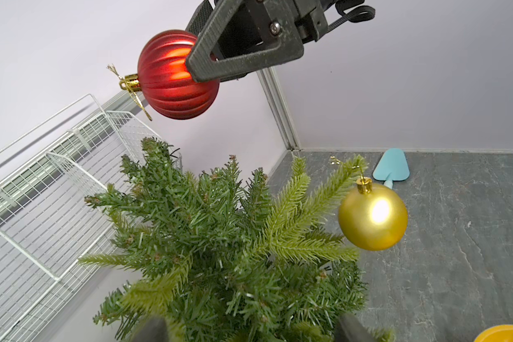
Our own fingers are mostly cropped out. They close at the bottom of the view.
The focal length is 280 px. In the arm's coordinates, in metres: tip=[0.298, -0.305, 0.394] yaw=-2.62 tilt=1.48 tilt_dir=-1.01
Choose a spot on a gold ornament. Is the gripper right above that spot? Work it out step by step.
Gold ornament: pixel (372, 217)
Going straight down, the gripper lands: below the image
Offset right in the image ≈ 0.073 m
Offset up in the image ≈ 0.129 m
Image right, in the arm's axes = (cos(yaw), sin(yaw)) = (cos(-2.62), sin(-2.62)) = (-0.867, -0.498)
Image up, in the arm's axes = (-sin(yaw), cos(yaw)) = (0.498, -0.867)
Move = offset right × image right + offset up × image up = 0.073 × (-0.867, -0.498) + 0.129 × (0.498, -0.867) = (0.001, -0.148) m
Target = tip + move = (0.298, -0.305) + (0.001, -0.148) = (0.299, -0.453) m
Distance to move = √(0.001² + (-0.148)²) = 0.148 m
Lined up (within 0.02 m)? 0.148 ≥ 0.02, so no
